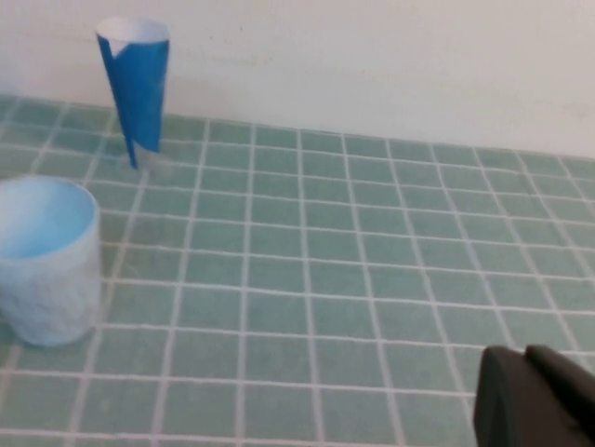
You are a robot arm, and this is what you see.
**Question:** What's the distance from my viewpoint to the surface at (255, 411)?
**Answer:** About 0.340 m.

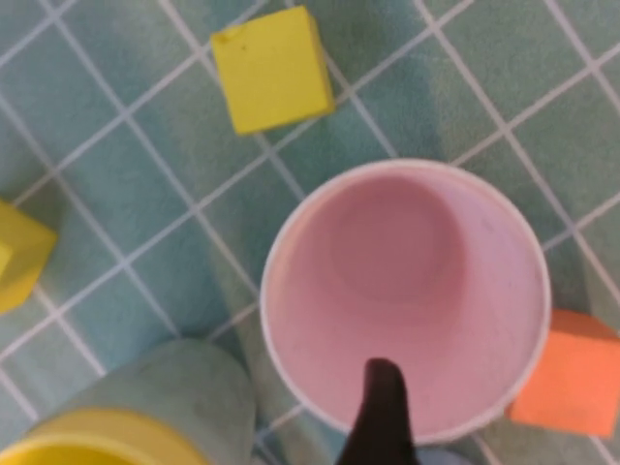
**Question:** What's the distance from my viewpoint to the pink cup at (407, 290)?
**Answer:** About 0.240 m.

